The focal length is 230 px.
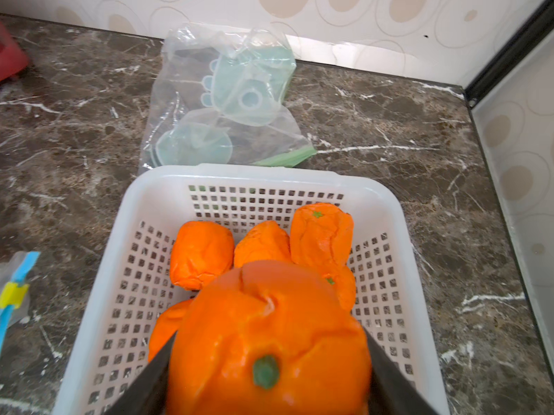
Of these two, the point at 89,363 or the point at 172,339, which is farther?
the point at 89,363

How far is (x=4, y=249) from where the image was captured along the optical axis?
0.28m

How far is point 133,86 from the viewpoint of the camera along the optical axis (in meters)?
0.41

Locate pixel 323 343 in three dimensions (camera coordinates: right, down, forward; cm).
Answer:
(1.2, 3.4, 6.3)

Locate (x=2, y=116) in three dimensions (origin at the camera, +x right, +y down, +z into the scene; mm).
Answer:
(-440, -136, 360)

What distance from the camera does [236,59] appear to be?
0.39 m

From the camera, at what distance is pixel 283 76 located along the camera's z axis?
0.37 metres

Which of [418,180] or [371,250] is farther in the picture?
[418,180]

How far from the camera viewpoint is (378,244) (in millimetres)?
242

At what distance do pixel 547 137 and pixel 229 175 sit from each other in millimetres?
504

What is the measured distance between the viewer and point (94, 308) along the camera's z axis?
0.17 metres

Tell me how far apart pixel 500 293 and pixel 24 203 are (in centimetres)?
64.5

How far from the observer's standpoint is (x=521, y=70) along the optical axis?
440 mm

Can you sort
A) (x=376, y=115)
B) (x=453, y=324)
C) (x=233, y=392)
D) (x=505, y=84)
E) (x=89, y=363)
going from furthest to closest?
(x=505, y=84)
(x=376, y=115)
(x=453, y=324)
(x=89, y=363)
(x=233, y=392)

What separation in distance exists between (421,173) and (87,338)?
45.5cm

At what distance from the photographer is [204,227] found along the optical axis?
24.2cm

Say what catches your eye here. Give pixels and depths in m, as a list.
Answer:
- white basket (248,172): 0.236 m
- orange (263,324): 0.064 m

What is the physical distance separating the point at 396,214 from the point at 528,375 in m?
0.25
